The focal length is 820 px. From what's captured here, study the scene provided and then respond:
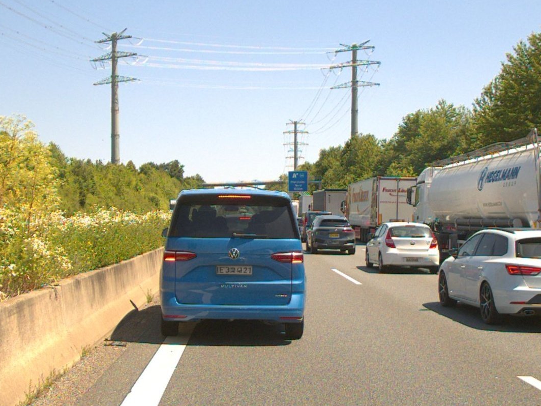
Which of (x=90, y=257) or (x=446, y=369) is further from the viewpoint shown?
(x=90, y=257)

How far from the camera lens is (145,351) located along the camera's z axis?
939 centimetres

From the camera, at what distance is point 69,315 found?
8.90 metres

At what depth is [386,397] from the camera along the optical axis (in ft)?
23.5

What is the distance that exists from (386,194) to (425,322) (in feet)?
125

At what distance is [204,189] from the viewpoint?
10.6 metres

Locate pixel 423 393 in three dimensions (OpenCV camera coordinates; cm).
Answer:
(137, 163, 741)

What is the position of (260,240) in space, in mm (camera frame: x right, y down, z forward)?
(-124, 438, 10106)

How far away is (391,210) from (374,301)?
35232 mm

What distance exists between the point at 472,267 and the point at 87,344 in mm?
7061

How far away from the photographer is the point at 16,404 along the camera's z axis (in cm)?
617

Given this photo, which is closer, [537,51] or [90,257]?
[90,257]

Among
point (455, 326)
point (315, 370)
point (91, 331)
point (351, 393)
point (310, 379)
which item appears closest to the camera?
point (351, 393)

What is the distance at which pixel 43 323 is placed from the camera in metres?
7.77

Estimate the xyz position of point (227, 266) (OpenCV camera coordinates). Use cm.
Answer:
(-54, 74, 1010)

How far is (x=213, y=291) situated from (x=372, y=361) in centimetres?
218

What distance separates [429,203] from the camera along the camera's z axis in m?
34.7

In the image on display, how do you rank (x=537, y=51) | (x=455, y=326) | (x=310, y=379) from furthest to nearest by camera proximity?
(x=537, y=51), (x=455, y=326), (x=310, y=379)

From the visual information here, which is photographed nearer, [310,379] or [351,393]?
[351,393]

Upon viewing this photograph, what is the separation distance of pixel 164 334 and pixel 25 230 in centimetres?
224

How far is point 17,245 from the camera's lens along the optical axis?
8.04 metres

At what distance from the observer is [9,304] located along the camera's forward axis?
689 cm

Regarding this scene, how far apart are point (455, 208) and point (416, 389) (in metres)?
22.9
